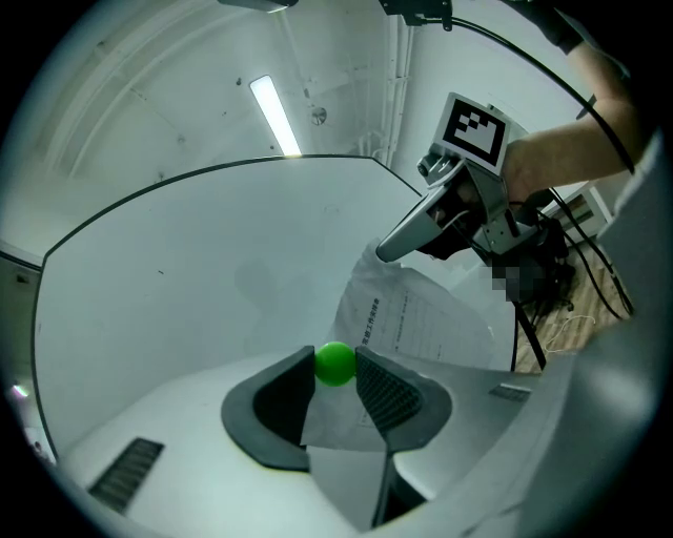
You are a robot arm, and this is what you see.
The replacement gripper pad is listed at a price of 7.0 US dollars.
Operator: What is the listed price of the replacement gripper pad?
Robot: The listed price of the replacement gripper pad is 7.0 US dollars.
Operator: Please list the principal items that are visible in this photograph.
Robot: The visible items include a green ball, gripper jaws, a sheet of printed paper, a second hand-held device with a black-and-white marker, a person's arm, cables, a white panel and a ceiling light.
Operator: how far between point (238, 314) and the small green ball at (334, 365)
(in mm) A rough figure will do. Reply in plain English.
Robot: ~133 mm
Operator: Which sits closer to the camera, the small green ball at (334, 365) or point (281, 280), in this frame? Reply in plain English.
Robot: the small green ball at (334, 365)
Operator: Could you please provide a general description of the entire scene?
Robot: The photograph is a wide-angle view of an indoor space with a pale ceiling and a bright elongated light. A green ball appears between the dark jaws of a gripper in the foreground, with a sheet of printed paper behind it. On the right, a person's arm extends towards a device bearing a black-and-white square marker, with several dark cables nearby.
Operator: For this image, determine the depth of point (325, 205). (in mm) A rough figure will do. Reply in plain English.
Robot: 325 mm.
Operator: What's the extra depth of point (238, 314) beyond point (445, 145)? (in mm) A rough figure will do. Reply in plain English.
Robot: Point (238, 314) is 70 mm farther back.
